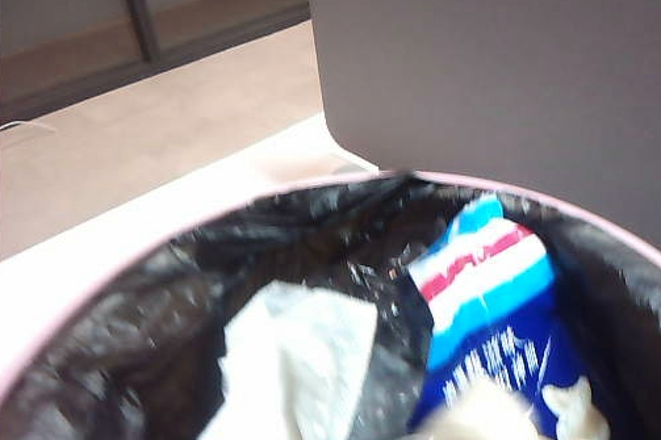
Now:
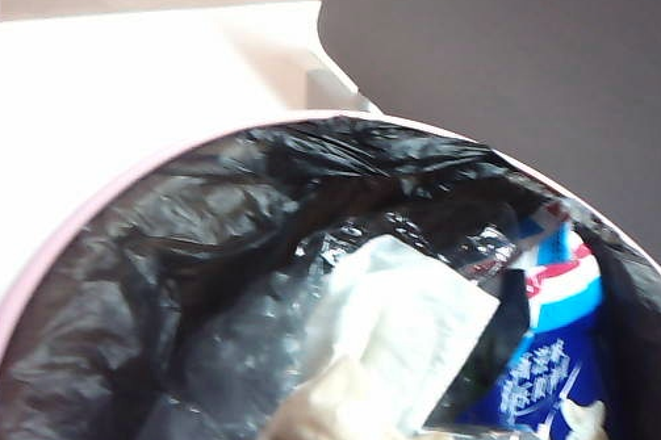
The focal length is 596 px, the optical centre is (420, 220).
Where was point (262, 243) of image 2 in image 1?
[195, 331]
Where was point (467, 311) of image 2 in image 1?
[352, 328]
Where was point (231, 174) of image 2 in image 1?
[159, 279]
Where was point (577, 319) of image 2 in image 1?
[528, 302]
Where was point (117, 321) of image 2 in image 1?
[59, 435]
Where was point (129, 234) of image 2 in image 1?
[69, 359]
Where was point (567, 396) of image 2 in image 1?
[544, 382]
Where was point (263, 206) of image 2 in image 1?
[190, 298]
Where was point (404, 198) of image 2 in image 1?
[348, 247]
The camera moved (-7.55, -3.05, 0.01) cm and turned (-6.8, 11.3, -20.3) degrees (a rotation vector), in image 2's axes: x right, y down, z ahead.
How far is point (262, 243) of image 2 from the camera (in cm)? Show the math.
Match in image 1: (195, 331)
Lens distortion: small
With the camera's turn undone = (195, 331) rotated by (6.8, -11.3, 20.3) degrees = (37, 153)
Parallax in x = 37 - 262 = -225 px
Pixels from centre = 37 - 420 = -383 px
Depth = (focal length * move right - pixels from centre * move ahead) / parallax = (596 * (-7.55) - (-383) * 0.01) / (-225) = (-4499.8 - (-3.83)) / (-225) = -4495.97 / (-225) = 20.0 cm
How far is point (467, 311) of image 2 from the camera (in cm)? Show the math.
Match in image 1: (352, 328)
Lens distortion: small
With the camera's turn undone = (352, 328) rotated by (6.8, -11.3, 20.3) degrees = (210, 208)
Parallax in x = 210 - 467 = -257 px
Pixels from centre = 210 - 420 = -210 px
Depth = (focal length * move right - pixels from centre * move ahead) / parallax = (596 * (-7.55) - (-210) * 0.01) / (-257) = (-4499.8 - (-2.1)) / (-257) = -4497.7 / (-257) = 17.5 cm
